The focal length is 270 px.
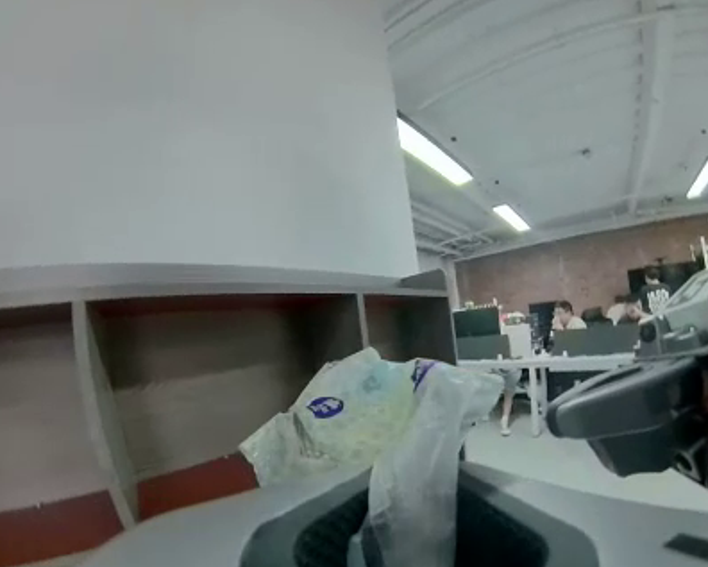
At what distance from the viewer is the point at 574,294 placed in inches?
147.73

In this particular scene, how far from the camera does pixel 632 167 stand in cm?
236.3

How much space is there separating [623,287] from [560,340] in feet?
10.165

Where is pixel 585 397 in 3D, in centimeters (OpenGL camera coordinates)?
(13.8, -6.5, -11.4)

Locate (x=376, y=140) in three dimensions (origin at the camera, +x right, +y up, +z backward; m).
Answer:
(0.048, 0.385, -0.706)

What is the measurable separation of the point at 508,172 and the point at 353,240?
10.956 ft

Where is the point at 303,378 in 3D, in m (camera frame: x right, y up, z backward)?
(-0.087, -0.152, -0.429)

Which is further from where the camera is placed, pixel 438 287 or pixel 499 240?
pixel 499 240

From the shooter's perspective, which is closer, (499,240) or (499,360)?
(499,360)

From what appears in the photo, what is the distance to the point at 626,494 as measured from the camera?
0.793 metres

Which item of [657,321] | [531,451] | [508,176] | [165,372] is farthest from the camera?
[508,176]

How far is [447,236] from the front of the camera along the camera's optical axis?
4583 millimetres

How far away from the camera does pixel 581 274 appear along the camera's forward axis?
3.707m

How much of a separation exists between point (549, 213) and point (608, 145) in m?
2.028

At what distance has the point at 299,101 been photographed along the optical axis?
1.805 ft

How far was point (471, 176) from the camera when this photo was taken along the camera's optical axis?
2295 mm

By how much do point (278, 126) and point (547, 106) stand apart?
259.8 centimetres

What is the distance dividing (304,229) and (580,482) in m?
2.211

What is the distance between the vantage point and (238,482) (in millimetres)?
249

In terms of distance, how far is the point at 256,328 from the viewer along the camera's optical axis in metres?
0.401

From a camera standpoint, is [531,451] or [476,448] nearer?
[531,451]

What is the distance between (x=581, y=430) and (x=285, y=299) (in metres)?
0.335

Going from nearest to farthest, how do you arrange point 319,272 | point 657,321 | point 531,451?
point 657,321 < point 319,272 < point 531,451
